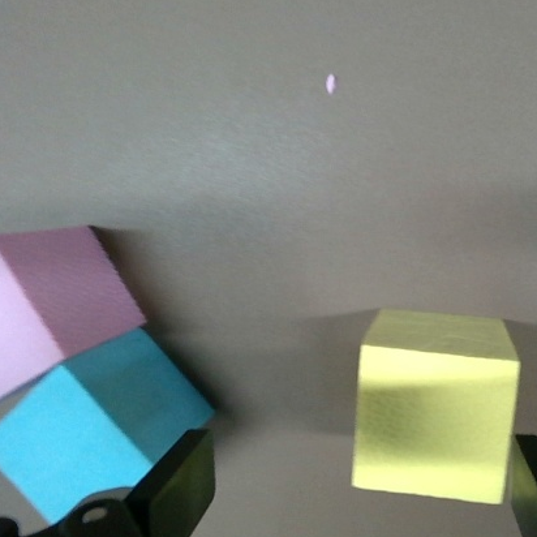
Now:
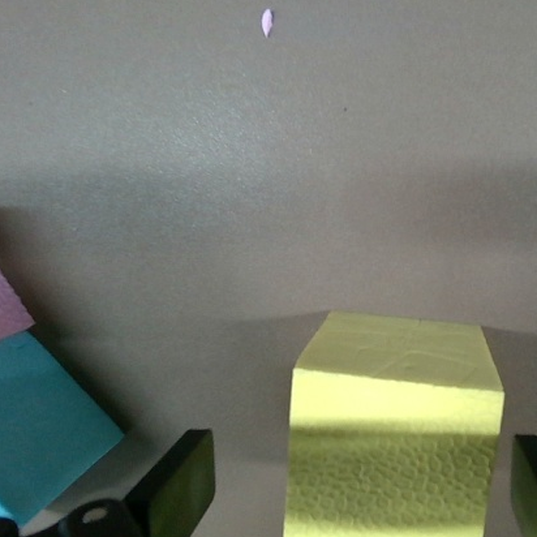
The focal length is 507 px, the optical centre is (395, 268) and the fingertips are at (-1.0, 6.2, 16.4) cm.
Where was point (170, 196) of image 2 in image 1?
[253, 219]
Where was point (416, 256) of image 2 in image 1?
[449, 263]
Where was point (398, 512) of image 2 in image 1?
[440, 456]
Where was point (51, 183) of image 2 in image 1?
[161, 210]
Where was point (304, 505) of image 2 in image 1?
[368, 450]
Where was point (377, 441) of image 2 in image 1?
[424, 399]
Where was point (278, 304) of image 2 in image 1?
[339, 303]
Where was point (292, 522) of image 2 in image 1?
[360, 463]
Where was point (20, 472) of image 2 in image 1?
[147, 430]
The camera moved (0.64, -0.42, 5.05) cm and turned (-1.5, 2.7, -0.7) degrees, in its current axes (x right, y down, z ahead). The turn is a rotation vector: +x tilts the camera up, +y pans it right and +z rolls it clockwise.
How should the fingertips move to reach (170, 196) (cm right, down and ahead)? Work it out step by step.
In image 1: (253, 219)
Lens distortion: small
With the camera's turn undone = (253, 219) rotated by (1.5, -2.7, 0.7) degrees = (227, 203)
Disparity in x = 227 − 170 = 57 px
Pixels from centre = 227 − 395 = -168 px
Depth = (focal length × move right − pixels from centre × move ahead) ÷ disparity = (507 × 0.64 − (-168) × 5.05) ÷ 57 = (324.48 − (-848.4)) ÷ 57 = 1172.88 ÷ 57 = 20.6 cm
Right of the camera = (x − centre x) × depth ÷ focal length = (170 − 395) × 20.6 ÷ 507 = -9.1 cm
Down from the camera = (y − centre y) × depth ÷ focal length = (196 − 268) × 20.6 ÷ 507 = -2.9 cm
Offset = (right, down, depth) − fingertips = (-9.1, -2.9, 20.6) − (-1.0, 6.2, 16.4) = (-8.1, -9.1, 4.2) cm
Between the fingers? no
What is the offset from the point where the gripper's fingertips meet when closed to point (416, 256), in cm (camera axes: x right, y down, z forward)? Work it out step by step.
In image 1: (449, 263)
Lens distortion: small
With the camera's turn undone = (449, 263) rotated by (1.5, -2.7, 0.7) degrees = (425, 250)
Disparity in x = 425 − 416 = 9 px, too small to triangulate
Depth by eye ≈ 19.8 cm
Right of the camera = (x − centre x) × depth ÷ focal length = (416 − 395) × 19.8 ÷ 507 = 0.8 cm
Down from the camera = (y − centre y) × depth ÷ focal length = (256 − 268) × 19.8 ÷ 507 = -0.5 cm
Offset = (right, down, depth) − fingertips = (0.8, -0.5, 19.8) − (-1.0, 6.2, 16.4) = (1.8, -6.7, 3.4) cm
Between the fingers? no
